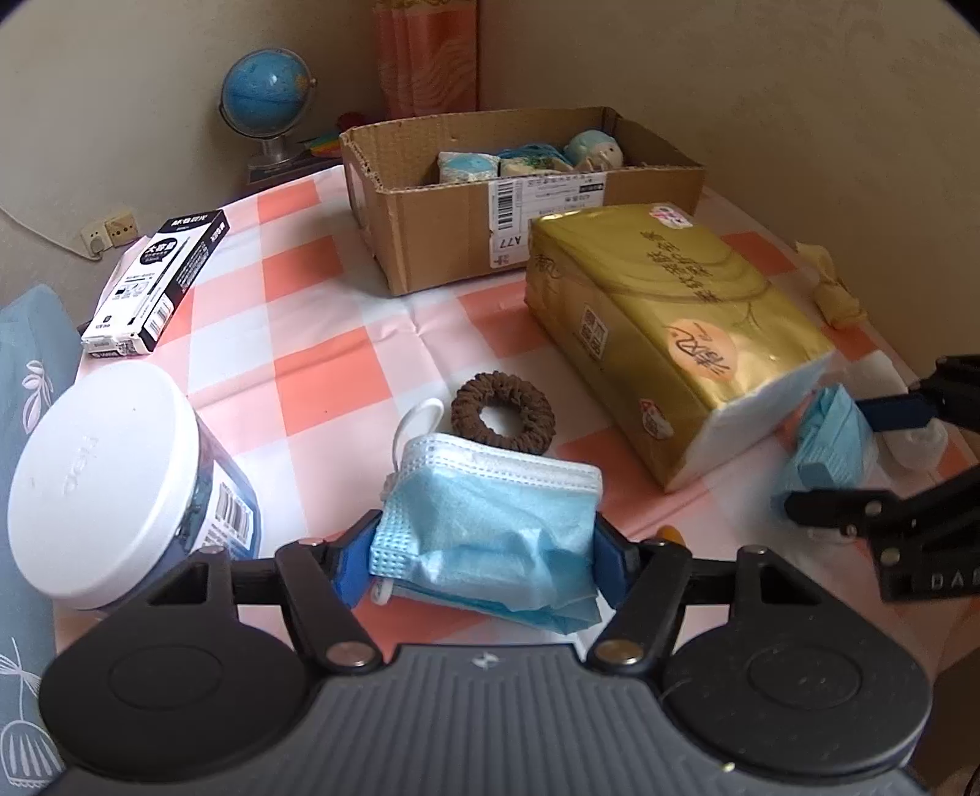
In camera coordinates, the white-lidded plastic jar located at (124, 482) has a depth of 11.2 cm.
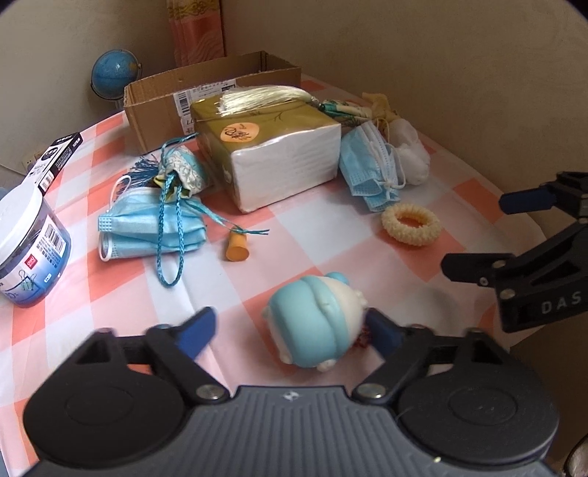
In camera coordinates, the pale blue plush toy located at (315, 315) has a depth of 11.8 cm.
